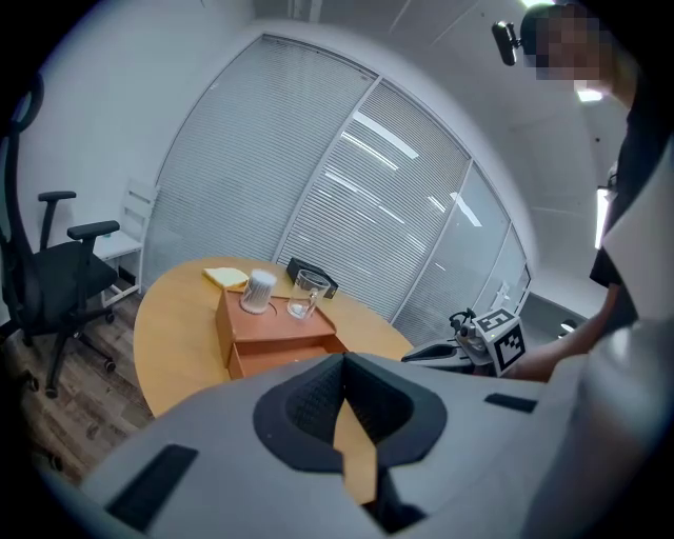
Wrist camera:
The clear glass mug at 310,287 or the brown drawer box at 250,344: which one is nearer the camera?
The brown drawer box is nearer the lens.
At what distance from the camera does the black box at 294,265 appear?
Roughly 80.7 cm.
